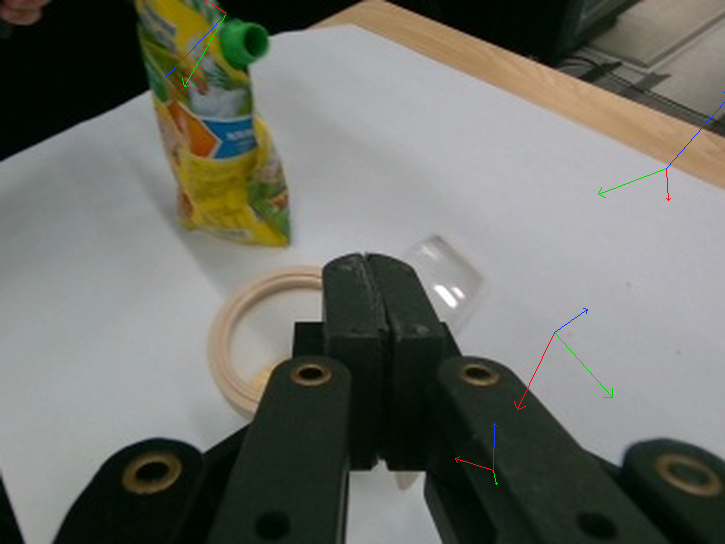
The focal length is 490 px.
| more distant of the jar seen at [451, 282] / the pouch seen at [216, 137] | the jar |
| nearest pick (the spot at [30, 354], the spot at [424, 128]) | the spot at [30, 354] |
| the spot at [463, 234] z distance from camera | 36.8 cm |
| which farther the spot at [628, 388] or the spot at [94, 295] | the spot at [94, 295] |
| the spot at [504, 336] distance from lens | 31.3 cm |
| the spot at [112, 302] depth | 35.6 cm |
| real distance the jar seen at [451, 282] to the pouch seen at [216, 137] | 18.0 cm |
